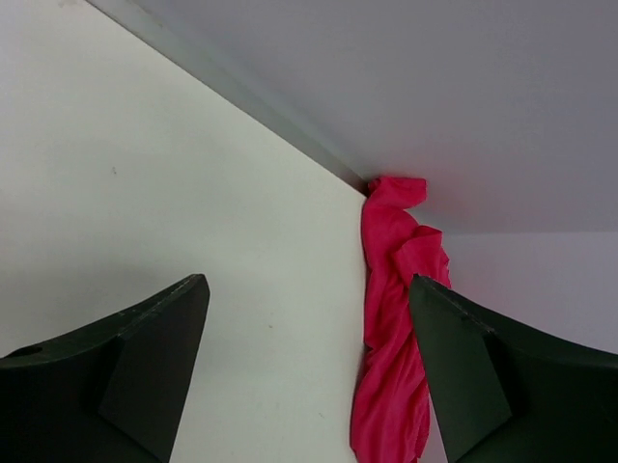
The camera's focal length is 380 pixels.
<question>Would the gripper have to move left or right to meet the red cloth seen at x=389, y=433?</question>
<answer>right</answer>
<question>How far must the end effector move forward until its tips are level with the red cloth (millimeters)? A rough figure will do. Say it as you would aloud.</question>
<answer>thirty millimetres</answer>
